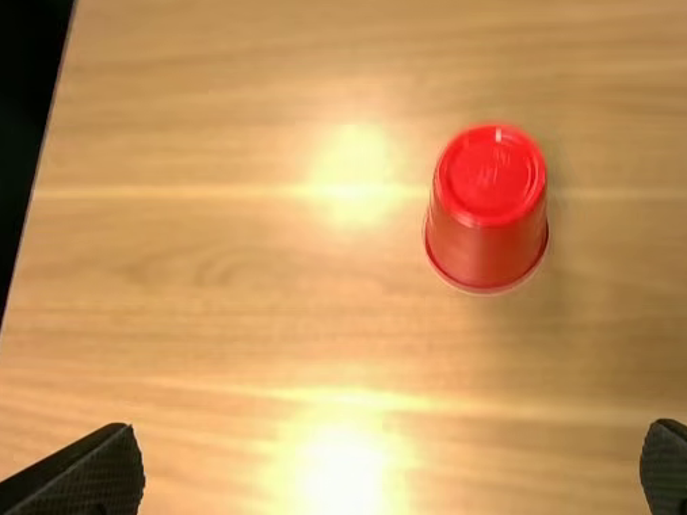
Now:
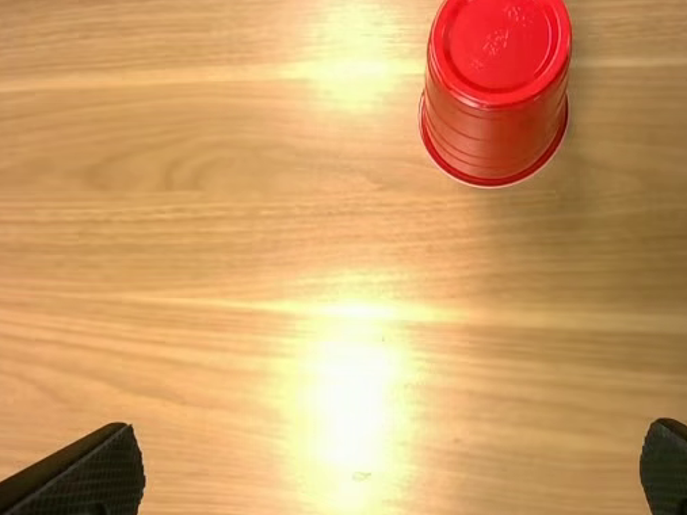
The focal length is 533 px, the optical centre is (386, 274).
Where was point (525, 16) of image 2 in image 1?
[509, 158]
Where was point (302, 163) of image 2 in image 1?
[320, 267]
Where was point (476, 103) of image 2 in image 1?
[471, 223]
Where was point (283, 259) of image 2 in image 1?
[298, 351]
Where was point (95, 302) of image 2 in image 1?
[120, 386]
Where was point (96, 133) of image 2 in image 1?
[141, 235]
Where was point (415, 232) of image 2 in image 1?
[417, 330]
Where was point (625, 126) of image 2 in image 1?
[597, 245]
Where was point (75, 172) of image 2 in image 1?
[117, 268]
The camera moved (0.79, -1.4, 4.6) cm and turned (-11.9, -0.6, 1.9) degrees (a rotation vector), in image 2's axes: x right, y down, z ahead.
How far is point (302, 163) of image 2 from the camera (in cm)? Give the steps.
In image 1: (320, 267)
Lens distortion: small
With the camera's turn undone = (320, 267) rotated by (11.9, 0.6, -1.9) degrees = (322, 157)
Disparity in x = 322 − 302 = 20 px
Pixels from centre = 322 − 386 = -64 px
Depth = (focal length × move right − pixels from centre × move ahead) ÷ disparity = (533 × 0.79 − (-64) × 4.6) ÷ 20 = (421.07 − (-294.4)) ÷ 20 = 715.47 ÷ 20 = 35.8 cm
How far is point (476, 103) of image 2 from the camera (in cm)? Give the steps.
In image 1: (471, 223)
Lens distortion: small
With the camera's turn undone = (471, 223) rotated by (11.9, 0.6, -1.9) degrees = (477, 104)
Disparity in x = 477 − 476 = 1 px, too small to triangulate
Depth ≈ 23.8 cm
